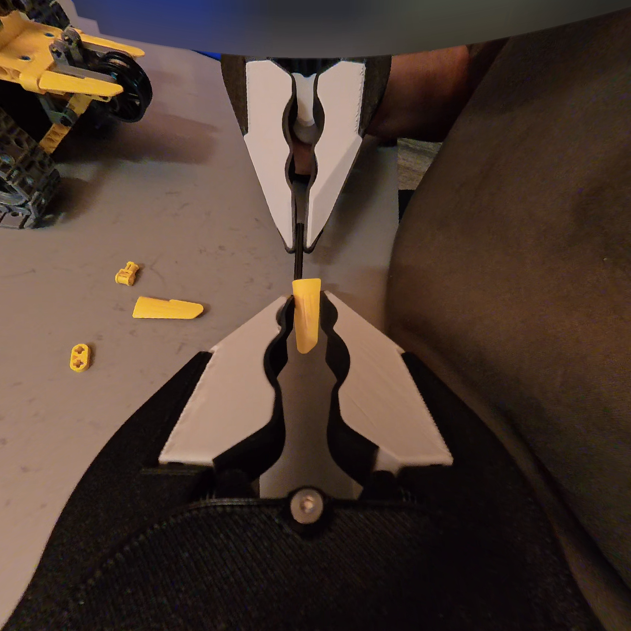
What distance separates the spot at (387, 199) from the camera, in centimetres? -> Its depth is about 29.0 centimetres.
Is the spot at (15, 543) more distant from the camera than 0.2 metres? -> no
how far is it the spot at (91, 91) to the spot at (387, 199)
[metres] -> Somewhere around 0.235 metres.
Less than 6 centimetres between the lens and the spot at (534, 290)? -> no
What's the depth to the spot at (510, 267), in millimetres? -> Roughly 146 millimetres from the viewpoint.
